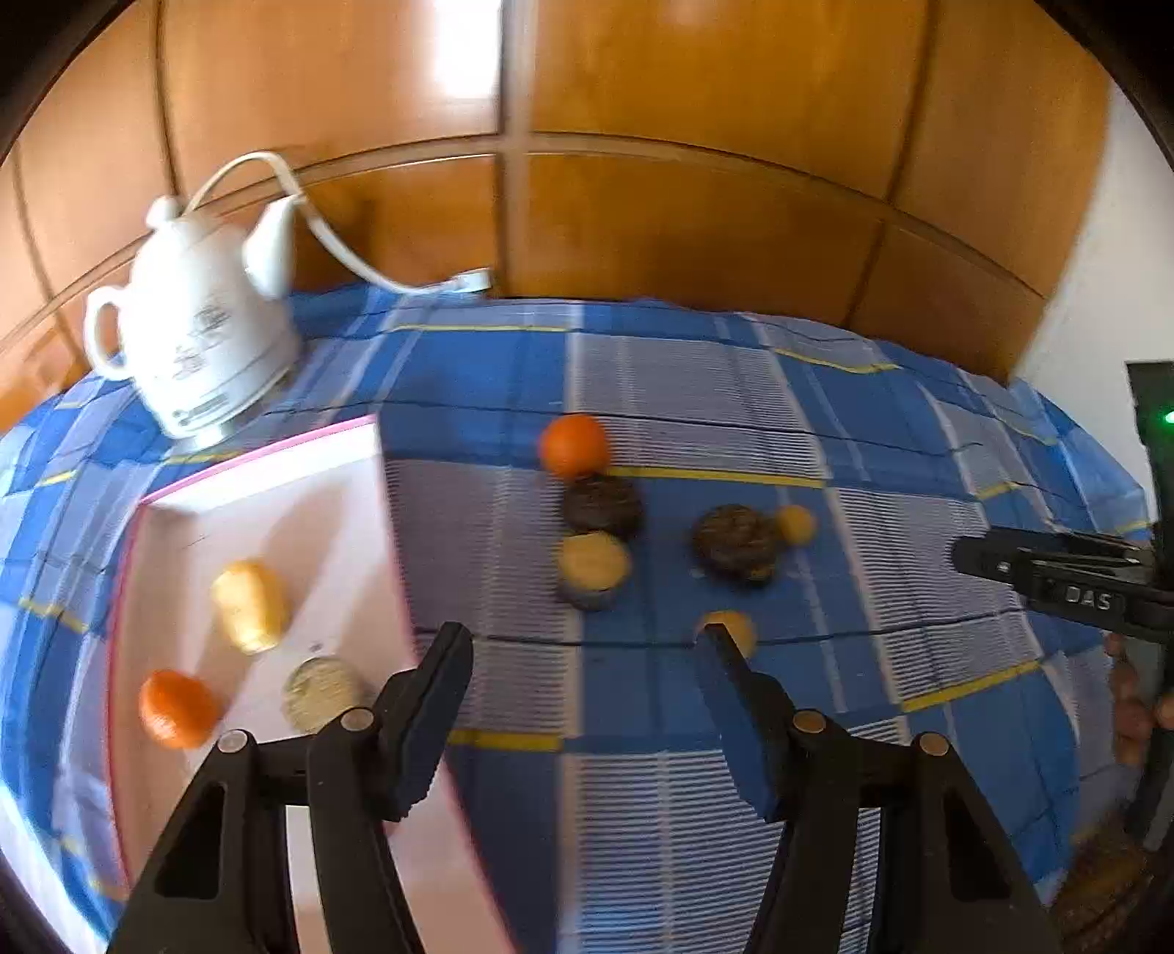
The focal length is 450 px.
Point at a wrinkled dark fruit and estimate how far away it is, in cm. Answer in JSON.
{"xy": [737, 541], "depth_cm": 21.6}
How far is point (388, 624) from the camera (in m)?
0.19
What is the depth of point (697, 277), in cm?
40.6
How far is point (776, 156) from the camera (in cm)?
29.4
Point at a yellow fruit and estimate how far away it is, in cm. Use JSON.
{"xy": [251, 605], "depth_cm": 16.5}
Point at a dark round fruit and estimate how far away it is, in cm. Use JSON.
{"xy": [601, 505], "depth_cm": 22.4}
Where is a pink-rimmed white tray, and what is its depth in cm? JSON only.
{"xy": [353, 514], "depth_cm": 22.8}
